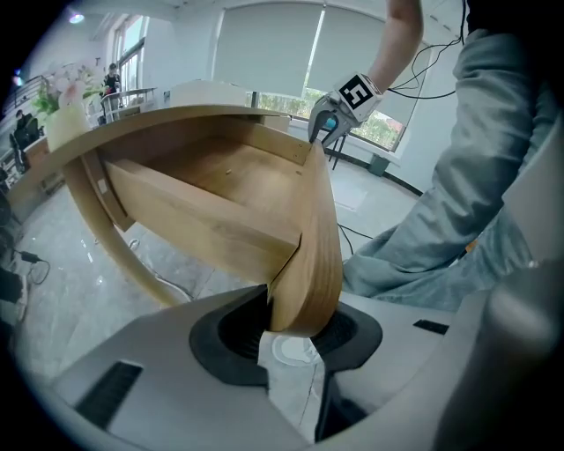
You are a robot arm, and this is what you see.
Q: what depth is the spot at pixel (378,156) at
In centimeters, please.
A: 169
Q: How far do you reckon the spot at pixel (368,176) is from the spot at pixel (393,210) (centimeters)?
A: 79
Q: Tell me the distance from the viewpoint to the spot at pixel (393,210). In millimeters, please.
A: 1067
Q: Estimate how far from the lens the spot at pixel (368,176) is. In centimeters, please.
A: 164
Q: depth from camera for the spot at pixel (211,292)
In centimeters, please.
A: 38
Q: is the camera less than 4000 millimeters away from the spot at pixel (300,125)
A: yes
